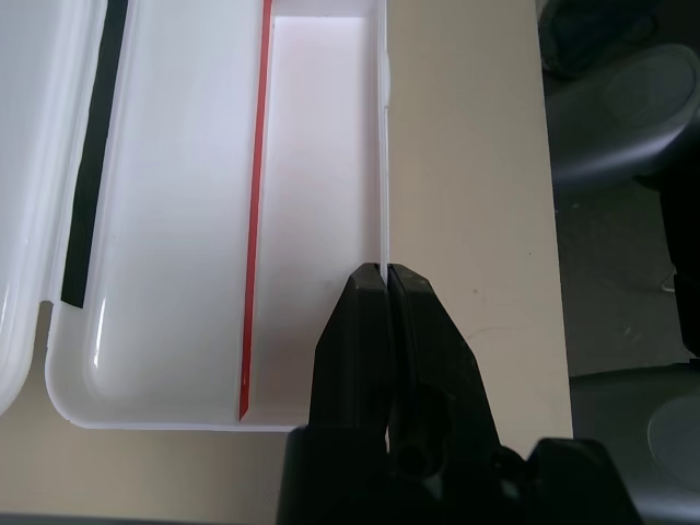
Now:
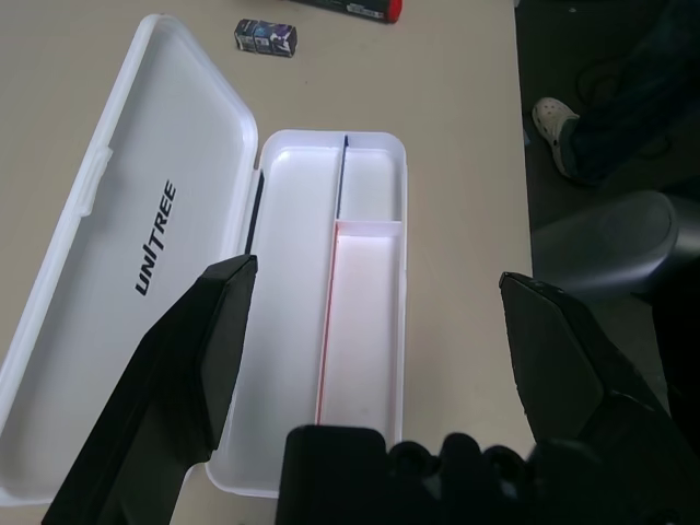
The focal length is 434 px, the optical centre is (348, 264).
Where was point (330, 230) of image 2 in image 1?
[261, 86]
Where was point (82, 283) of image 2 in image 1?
out of view
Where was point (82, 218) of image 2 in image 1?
out of view
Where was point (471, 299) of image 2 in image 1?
[464, 171]
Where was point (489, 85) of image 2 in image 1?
out of view
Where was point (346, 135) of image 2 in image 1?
out of view
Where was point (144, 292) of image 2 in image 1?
out of view
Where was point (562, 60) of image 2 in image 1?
out of view
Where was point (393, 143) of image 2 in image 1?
out of view
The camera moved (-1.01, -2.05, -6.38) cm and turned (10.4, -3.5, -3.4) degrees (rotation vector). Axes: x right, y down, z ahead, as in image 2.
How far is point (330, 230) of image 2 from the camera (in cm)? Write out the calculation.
Same point in image 1: (261, 86)
Lens distortion: small
Corrected for the turn = (261, 86) rotated by (-10.4, 3.5, 3.4) degrees = (300, 170)
Parallax in y = 170 - 230 = -60 px
Pixels from centre = 170 - 264 = -94 px
Depth = (focal length * move down - pixels from centre * move ahead) / parallax = (434 * (-2.05) - (-94) * (-6.38)) / (-60) = (-889.7 - 599.72) / (-60) = -1489.42 / (-60) = 24.8 cm
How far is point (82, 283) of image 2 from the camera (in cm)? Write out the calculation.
Same point in image 1: out of view, so can't triangulate
Estimated depth ~ 15.4 cm
